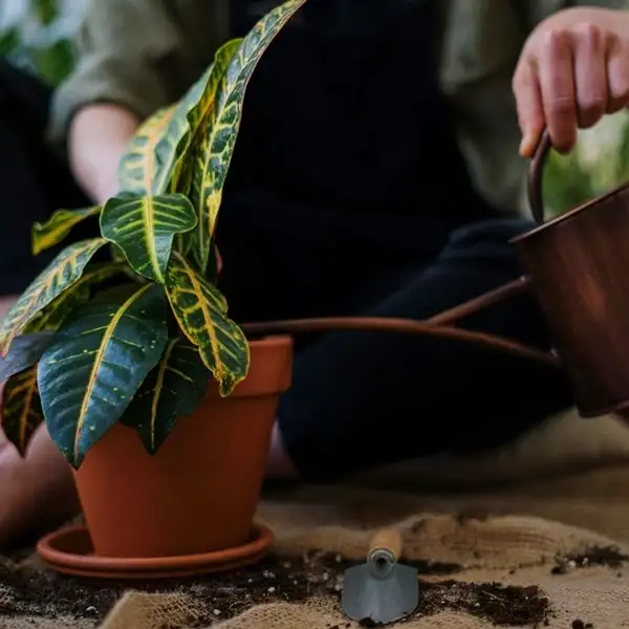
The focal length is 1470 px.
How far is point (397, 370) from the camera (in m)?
1.288
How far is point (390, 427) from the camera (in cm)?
129.9
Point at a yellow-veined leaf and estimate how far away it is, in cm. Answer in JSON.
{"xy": [101, 366], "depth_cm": 94.5}
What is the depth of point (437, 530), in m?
1.147
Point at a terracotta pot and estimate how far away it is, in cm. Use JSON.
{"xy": [188, 471], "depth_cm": 101.8}
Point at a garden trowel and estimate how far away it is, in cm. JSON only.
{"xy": [381, 583], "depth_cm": 97.9}
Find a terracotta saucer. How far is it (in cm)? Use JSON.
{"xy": [144, 568], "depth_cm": 100.6}
